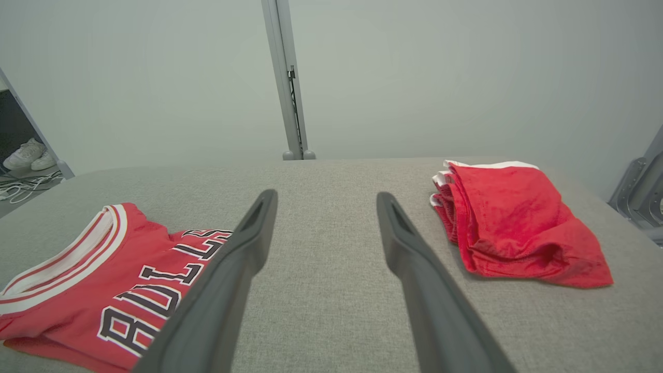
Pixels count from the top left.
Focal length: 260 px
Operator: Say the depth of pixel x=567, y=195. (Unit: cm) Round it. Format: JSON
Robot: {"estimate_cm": 36}
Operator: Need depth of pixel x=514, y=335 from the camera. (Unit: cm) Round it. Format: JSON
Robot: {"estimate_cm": 21}
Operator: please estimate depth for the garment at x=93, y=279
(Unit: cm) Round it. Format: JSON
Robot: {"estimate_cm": 25}
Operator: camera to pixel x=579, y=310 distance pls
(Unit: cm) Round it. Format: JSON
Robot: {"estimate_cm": 22}
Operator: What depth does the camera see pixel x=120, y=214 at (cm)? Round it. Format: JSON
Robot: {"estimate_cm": 33}
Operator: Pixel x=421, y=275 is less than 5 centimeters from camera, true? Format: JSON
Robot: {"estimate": false}
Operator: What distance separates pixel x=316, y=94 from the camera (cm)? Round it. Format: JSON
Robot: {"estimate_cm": 73}
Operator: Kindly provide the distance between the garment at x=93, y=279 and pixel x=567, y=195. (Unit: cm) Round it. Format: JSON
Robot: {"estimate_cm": 61}
